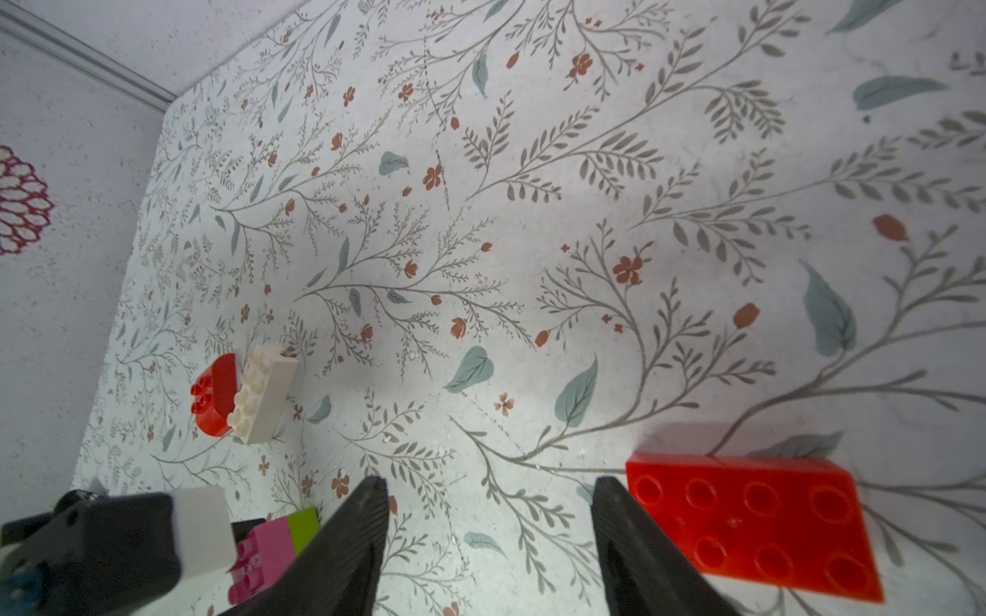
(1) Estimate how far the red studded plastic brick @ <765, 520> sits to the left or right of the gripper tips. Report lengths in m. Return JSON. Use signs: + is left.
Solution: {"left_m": -0.084}
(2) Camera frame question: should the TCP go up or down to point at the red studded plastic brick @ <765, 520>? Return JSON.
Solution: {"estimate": "down"}
